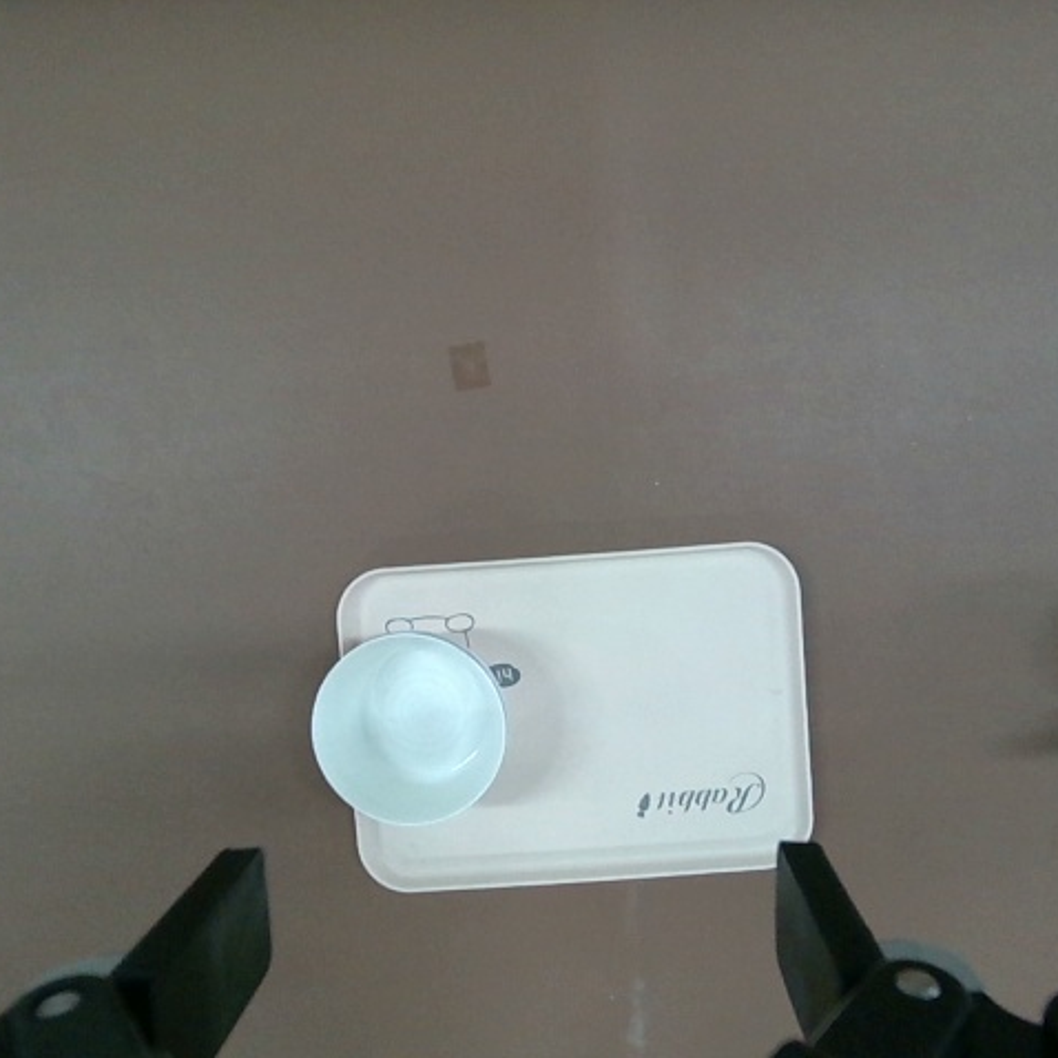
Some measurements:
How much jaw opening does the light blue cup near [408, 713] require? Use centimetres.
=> 11.8
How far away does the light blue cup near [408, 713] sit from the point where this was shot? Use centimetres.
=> 56.3
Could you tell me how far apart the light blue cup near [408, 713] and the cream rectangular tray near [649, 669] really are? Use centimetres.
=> 16.2
